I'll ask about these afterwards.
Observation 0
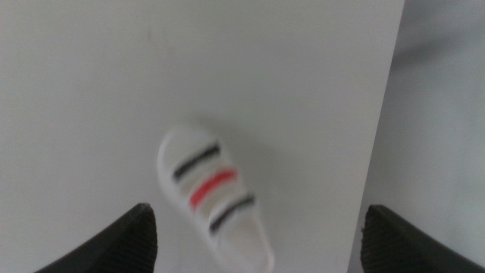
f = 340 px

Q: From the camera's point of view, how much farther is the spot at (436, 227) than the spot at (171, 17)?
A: Depth difference is 5.1 inches.
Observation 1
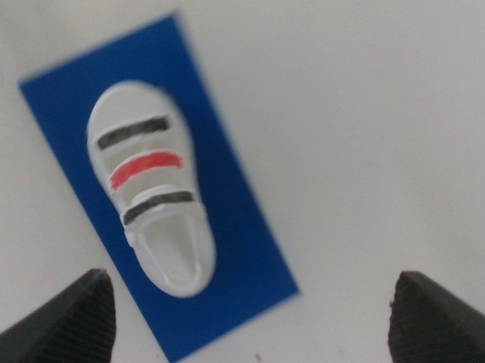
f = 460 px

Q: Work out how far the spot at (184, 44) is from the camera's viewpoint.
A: I'd say 10.3 inches.
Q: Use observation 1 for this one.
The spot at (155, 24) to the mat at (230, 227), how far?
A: That's roughly 4.9 inches.
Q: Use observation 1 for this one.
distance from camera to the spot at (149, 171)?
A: The spot at (149, 171) sits about 8.8 inches away.
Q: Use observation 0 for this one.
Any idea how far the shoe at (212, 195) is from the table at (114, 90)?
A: Roughly 4.4 inches in a straight line.
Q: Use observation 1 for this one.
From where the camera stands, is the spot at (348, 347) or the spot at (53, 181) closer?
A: The spot at (53, 181) is closer to the camera.
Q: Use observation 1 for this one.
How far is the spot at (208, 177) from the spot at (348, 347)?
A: Somewhere around 5.8 inches.
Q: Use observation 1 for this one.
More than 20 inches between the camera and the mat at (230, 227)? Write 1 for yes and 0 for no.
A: 0
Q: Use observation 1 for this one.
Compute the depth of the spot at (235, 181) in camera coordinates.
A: Estimated at 10.9 inches.
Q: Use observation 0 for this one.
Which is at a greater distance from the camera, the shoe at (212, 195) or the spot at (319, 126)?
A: The spot at (319, 126).
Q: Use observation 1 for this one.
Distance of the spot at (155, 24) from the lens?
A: That's 10.0 inches.
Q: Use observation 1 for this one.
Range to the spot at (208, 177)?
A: It's 10.7 inches away.
